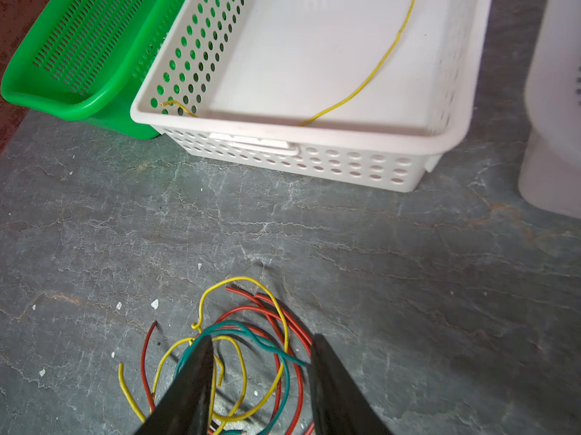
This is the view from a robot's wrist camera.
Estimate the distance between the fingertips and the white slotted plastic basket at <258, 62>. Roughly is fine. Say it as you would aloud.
Thirty centimetres
